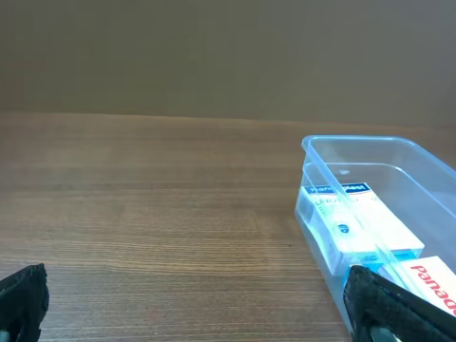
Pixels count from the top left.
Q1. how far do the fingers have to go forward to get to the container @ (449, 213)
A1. 0.186 m ahead.

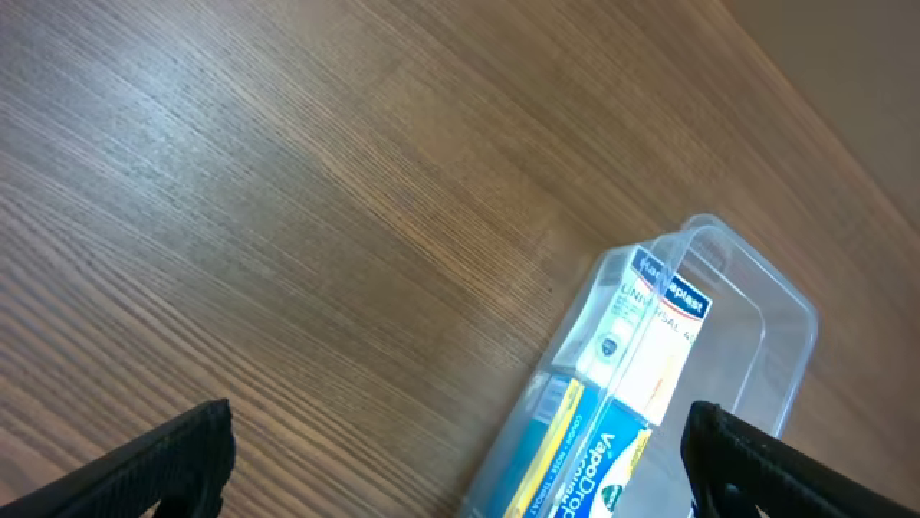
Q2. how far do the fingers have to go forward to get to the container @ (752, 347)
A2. 0.213 m ahead.

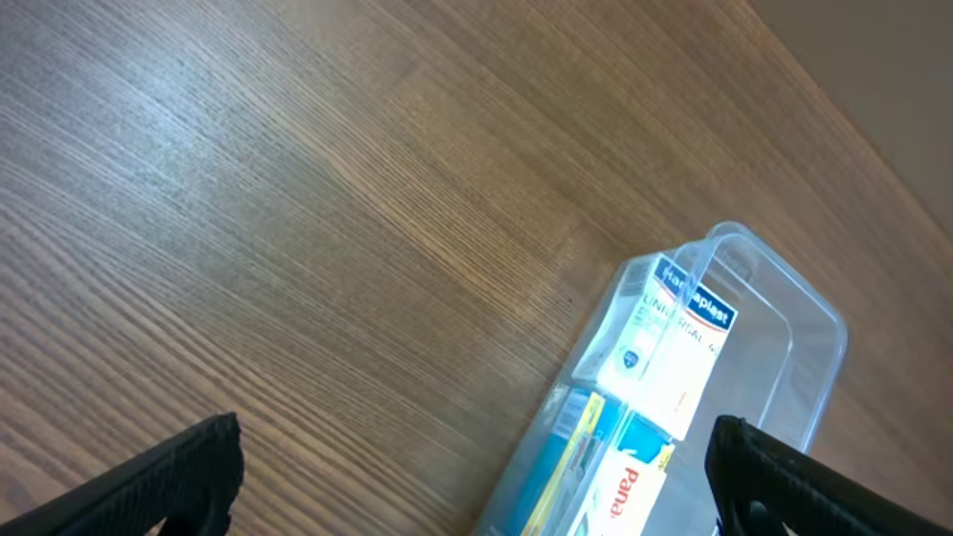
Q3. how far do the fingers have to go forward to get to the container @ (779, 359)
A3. 0.213 m ahead.

